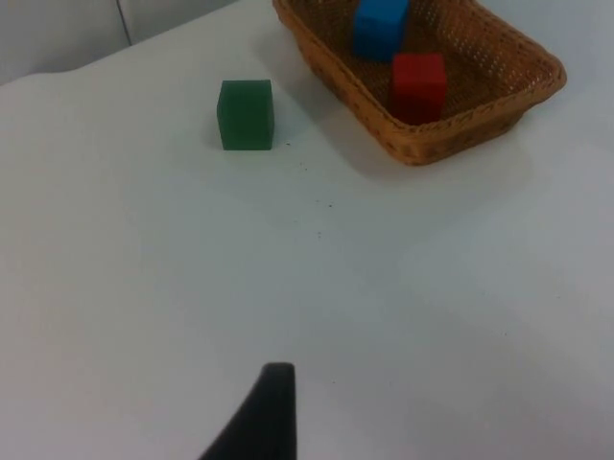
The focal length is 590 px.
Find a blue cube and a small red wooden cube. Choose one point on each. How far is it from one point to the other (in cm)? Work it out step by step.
Blue cube: pixel (380, 19), depth ≈ 62.8 cm
Small red wooden cube: pixel (418, 74), depth ≈ 56.5 cm
Difference across the image ≈ 8.1 cm
Depth difference = 62.8 − 56.5 = 6.3 cm
Straight-line distance = √(difference across the image² + depth difference²) = √(8.1² + 6.3²) = 10.3 cm
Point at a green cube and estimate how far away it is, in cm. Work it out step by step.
Pixel: (246, 119)
Edge pixels: (245, 80), (245, 149)
Span in the image = 149 − 80 = 69 px
True span ≈ 6.7 cm
Depth = focal length × true span / span in the image = 590 × 6.7 / 69 = 57.3 cm
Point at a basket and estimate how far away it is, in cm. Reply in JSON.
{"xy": [502, 74], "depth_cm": 61.7}
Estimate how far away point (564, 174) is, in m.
0.560
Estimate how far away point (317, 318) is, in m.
0.464
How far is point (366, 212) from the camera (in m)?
0.536
